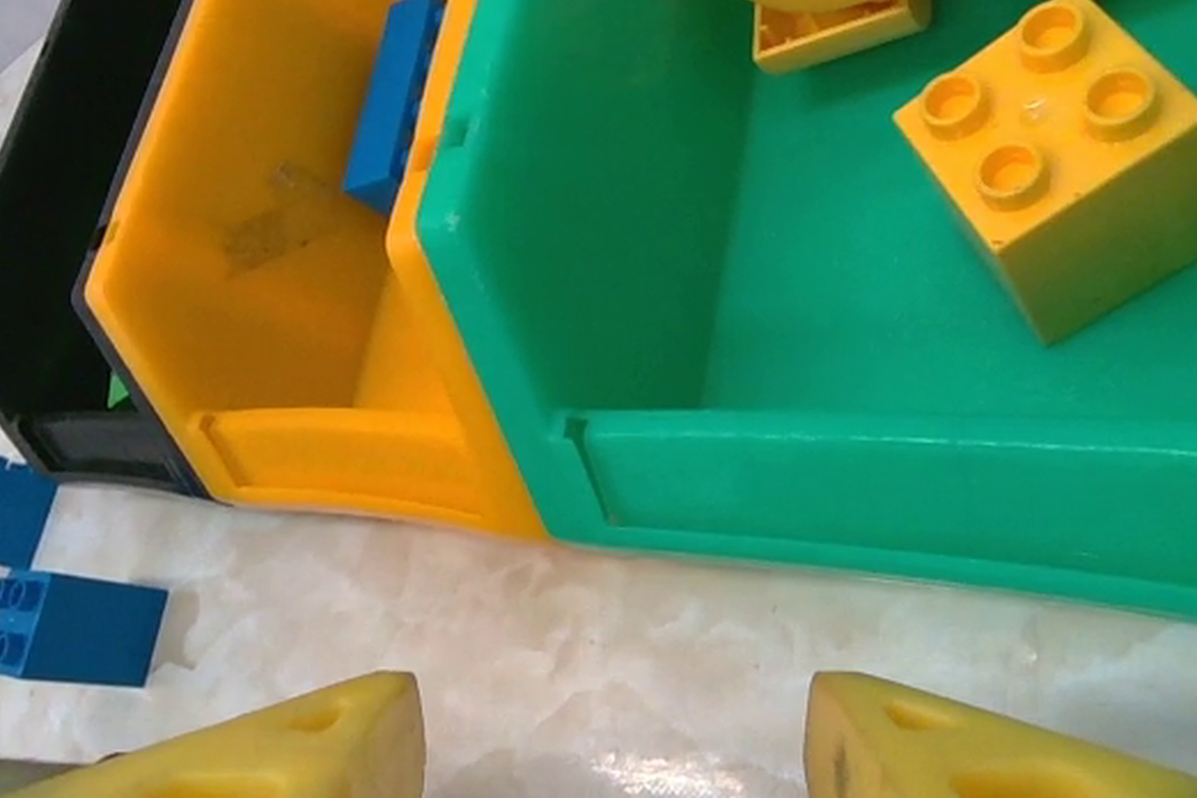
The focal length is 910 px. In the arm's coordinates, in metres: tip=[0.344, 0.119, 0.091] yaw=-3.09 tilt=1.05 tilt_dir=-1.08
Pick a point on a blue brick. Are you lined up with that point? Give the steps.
Blue brick: pixel (413, 21)
Spot straight below the gripper: (897, 750)
Offset right in the image ≈ -0.097 m
Offset up in the image ≈ 0.195 m
Image right, in the arm's axes = (cos(yaw), sin(yaw)) = (cos(-3.09), sin(-3.09)) = (-0.999, -0.052)
Image up, in the arm's axes = (-sin(yaw), cos(yaw)) = (0.052, -0.999)
Move = offset right × image right + offset up × image up = -0.097 × (-0.999, -0.052) + 0.195 × (0.052, -0.999) = (0.107, -0.190) m
Target = tip + move = (0.344, 0.119) + (0.107, -0.190) = (0.451, -0.071) m
Length of the move = √(0.107² + (-0.190)²) = 0.218 m
Lined up (within 0.02 m)? 0.218 ≥ 0.02, so no
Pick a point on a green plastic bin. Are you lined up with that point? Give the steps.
Green plastic bin: pixel (744, 345)
Spot straight below the gripper: (897, 750)
Offset right in the image ≈ -0.019 m
Offset up in the image ≈ 0.079 m
Image right, in the arm's axes = (cos(yaw), sin(yaw)) = (cos(-3.09), sin(-3.09)) = (-0.999, -0.052)
Image up, in the arm's axes = (-sin(yaw), cos(yaw)) = (0.052, -0.999)
Move = offset right × image right + offset up × image up = -0.019 × (-0.999, -0.052) + 0.079 × (0.052, -0.999) = (0.023, -0.078) m
Target = tip + move = (0.344, 0.119) + (0.023, -0.078) = (0.367, 0.041) m
Length of the move = √(0.023² + (-0.078)²) = 0.081 m
Lined up (within 0.02 m)? 0.081 ≥ 0.02, so no
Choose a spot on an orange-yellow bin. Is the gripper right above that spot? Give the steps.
Orange-yellow bin: pixel (296, 356)
Spot straight below the gripper: (897, 750)
Offset right in the image ≈ -0.145 m
Offset up in the image ≈ 0.107 m
Image right, in the arm's axes = (cos(yaw), sin(yaw)) = (cos(-3.09), sin(-3.09)) = (-0.999, -0.052)
Image up, in the arm's axes = (-sin(yaw), cos(yaw)) = (0.052, -0.999)
Move = offset right × image right + offset up × image up = -0.145 × (-0.999, -0.052) + 0.107 × (0.052, -0.999) = (0.150, -0.099) m
Target = tip + move = (0.344, 0.119) + (0.150, -0.099) = (0.494, 0.020) m
Length of the move = √(0.150² + (-0.099)²) = 0.180 m
Lined up (within 0.02 m)? 0.180 ≥ 0.02, so no
